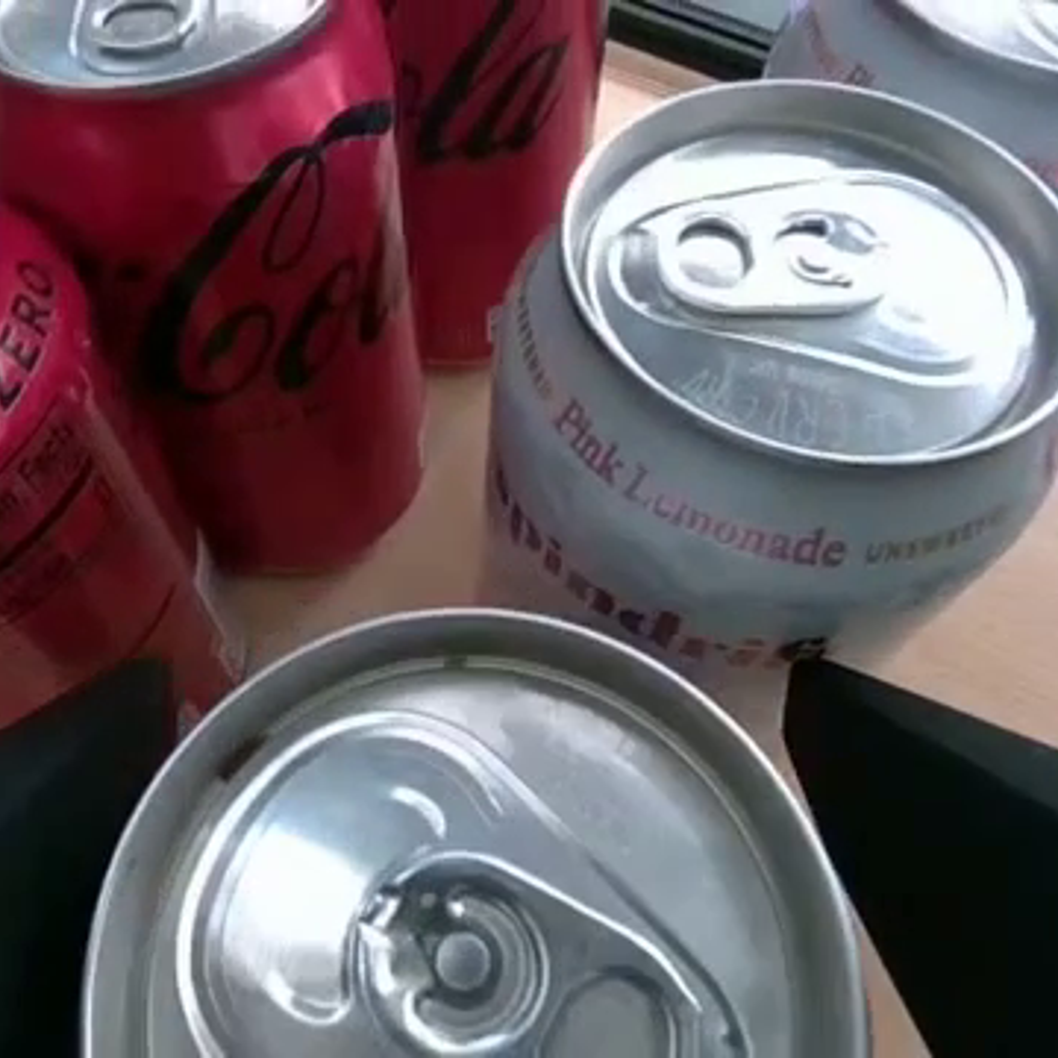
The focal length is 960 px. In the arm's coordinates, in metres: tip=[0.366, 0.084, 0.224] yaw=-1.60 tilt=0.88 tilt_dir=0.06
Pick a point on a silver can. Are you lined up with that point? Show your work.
Silver can: at (471, 850)
Where the gripper would land if it went straight down: (507, 690)
Error right in the picture ≈ -0.003 m
Error up in the picture ≈ -0.023 m
Picture right, in the arm's axes = (cos(yaw), sin(yaw)) = (cos(-1.60), sin(-1.60)) = (-0.029, -1.000)
Picture up, in the arm's axes = (-sin(yaw), cos(yaw)) = (1.000, -0.029)
Move = error right * picture right + error up * picture up = -0.003 * (-0.029, -1.000) + (-0.023) * (1.000, -0.029) = (-0.023, 0.004) m
Target = tip + move = (0.366, 0.084) + (-0.023, 0.004) = (0.343, 0.088) m
Length of the move = sqrt((-0.023)^2 + 0.004^2) = 0.023 m
Lined up (within 0.02 m)? 0.023 >= 0.02, so no
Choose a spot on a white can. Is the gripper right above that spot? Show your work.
White can: at (803, 307)
Where the gripper would land if it went straight down: (507, 690)
Error right in the picture ≈ 0.031 m
Error up in the picture ≈ 0.030 m
Picture right, in the arm's axes = (cos(yaw), sin(yaw)) = (cos(-1.60), sin(-1.60)) = (-0.029, -1.000)
Picture up, in the arm's axes = (-sin(yaw), cos(yaw)) = (1.000, -0.029)
Move = error right * picture right + error up * picture up = 0.031 * (-0.029, -1.000) + 0.030 * (1.000, -0.029) = (0.029, -0.032) m
Target = tip + move = (0.366, 0.084) + (0.029, -0.032) = (0.395, 0.052) m
Length of the move = sqrt(0.029^2 + (-0.032)^2) = 0.043 m
Lined up (within 0.02 m)? 0.043 >= 0.02, so no
